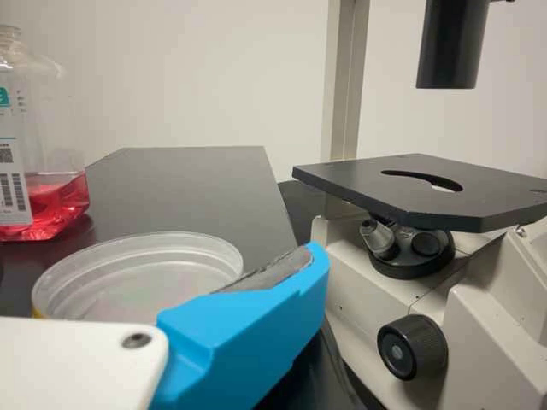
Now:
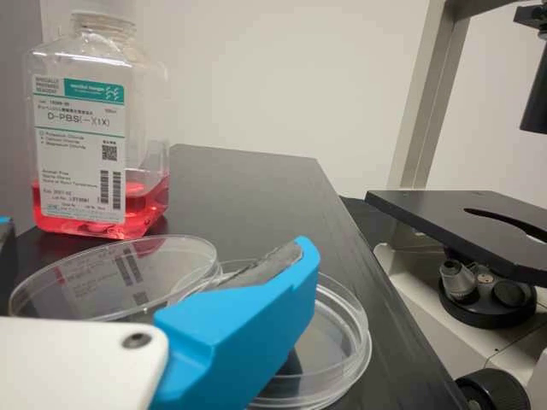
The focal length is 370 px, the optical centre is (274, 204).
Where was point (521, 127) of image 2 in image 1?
[417, 85]
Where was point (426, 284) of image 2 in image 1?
[360, 247]
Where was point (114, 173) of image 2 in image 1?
[12, 175]
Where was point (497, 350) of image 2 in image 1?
[417, 297]
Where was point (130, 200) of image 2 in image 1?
[35, 199]
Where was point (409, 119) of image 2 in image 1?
[329, 93]
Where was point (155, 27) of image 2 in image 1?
[92, 36]
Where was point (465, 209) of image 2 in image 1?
[382, 172]
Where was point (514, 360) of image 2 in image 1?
[432, 304]
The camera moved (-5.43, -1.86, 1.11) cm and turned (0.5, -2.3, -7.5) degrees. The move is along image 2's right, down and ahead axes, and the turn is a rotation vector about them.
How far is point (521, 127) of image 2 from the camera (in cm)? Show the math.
Match in image 1: (417, 85)
Lens distortion: small
With the camera's turn undone = (417, 85) rotated by (-0.5, 2.3, 7.5) degrees = (448, 107)
Shift in x = 448 - 521 = -73 px
Pixels from centre = 448 - 274 = 174 px
Depth = (focal length · move right - pixels from centre · move ahead) / shift = (370 · (-5.43) - 174 · 1.11) / (-73) = (-2009.1 - 193.14) / (-73) = -2202.24 / (-73) = 30.2 cm
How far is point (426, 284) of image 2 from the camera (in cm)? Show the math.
Match in image 1: (360, 247)
Lens distortion: small
With the camera's turn undone = (360, 247) rotated by (-0.5, 2.3, 7.5) degrees = (369, 263)
Shift in x = 369 - 426 = -57 px
Pixels from centre = 369 - 274 = 95 px
Depth = (focal length · move right - pixels from centre · move ahead) / shift = (370 · (-5.43) - 95 · 1.11) / (-57) = (-2009.1 - 105.45) / (-57) = -2114.55 / (-57) = 37.1 cm
